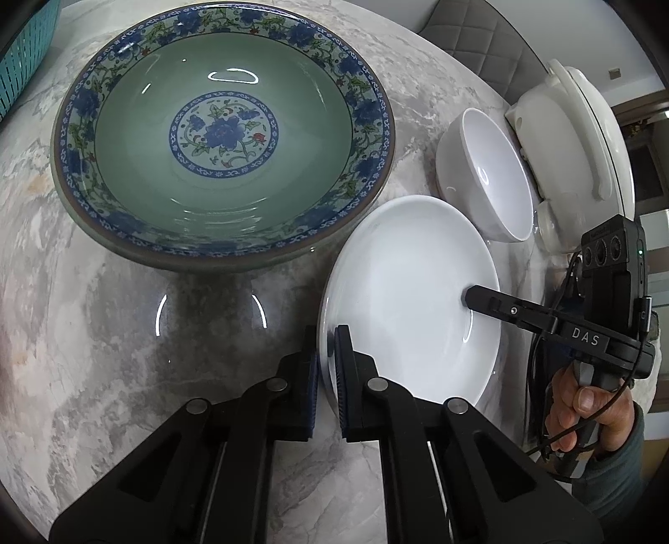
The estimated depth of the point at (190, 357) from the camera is 9cm.
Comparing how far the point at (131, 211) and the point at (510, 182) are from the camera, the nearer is the point at (131, 211).
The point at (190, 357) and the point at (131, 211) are 6cm apart.
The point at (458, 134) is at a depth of 13cm.
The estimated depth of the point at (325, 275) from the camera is 12cm.
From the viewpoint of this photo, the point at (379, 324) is 13cm away.
